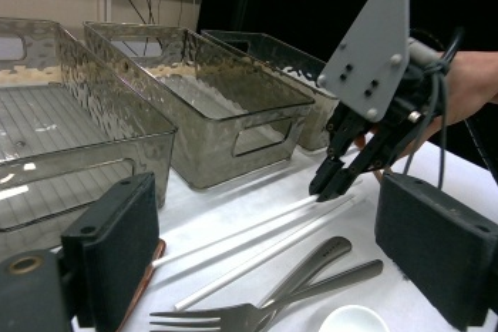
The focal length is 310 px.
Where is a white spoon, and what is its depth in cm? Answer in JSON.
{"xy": [353, 321], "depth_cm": 19.9}
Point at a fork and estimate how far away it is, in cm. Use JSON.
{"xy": [226, 322], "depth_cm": 18.2}
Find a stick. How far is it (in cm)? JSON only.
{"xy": [286, 242], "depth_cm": 26.4}
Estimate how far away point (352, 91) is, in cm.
20.2
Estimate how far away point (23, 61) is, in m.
0.354
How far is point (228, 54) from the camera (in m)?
0.439
